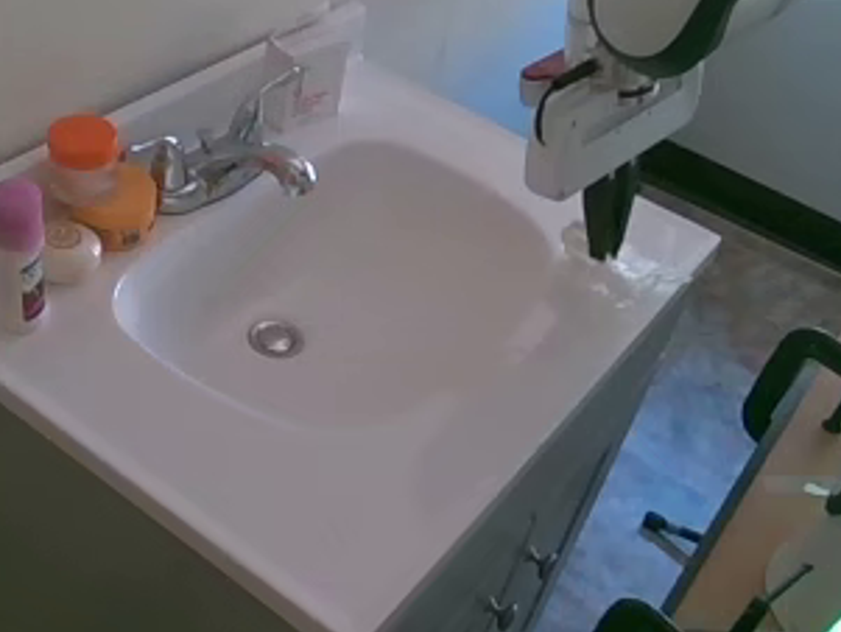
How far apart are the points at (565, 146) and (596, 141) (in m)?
0.042
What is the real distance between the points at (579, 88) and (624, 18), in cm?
14.2
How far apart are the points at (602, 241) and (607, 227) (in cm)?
1.7
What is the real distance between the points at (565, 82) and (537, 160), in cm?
6.2
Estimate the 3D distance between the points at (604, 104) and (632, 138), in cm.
6.2
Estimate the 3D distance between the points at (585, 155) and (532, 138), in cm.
4.6
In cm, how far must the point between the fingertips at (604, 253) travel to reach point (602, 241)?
2.7
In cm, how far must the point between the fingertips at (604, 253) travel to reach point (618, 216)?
3.8
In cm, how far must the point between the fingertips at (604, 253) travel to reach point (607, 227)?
4.2
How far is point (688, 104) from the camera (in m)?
0.944
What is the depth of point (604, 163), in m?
0.886
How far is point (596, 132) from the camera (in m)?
0.866
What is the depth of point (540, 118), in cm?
83.0
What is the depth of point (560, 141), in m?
0.835
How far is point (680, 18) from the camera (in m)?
0.686
